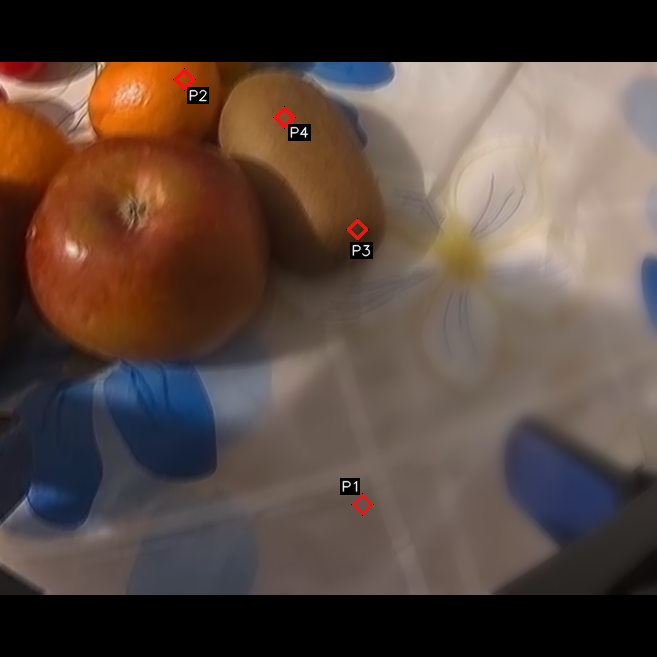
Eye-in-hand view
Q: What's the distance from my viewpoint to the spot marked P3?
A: Somewhere near 0.212 m.
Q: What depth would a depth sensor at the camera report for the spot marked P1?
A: Maybe 0.207 m.
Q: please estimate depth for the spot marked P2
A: 0.215 m.
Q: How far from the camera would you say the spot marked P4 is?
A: Estimated at 0.217 m.
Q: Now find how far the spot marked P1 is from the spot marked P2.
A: Approximately 0.140 m.
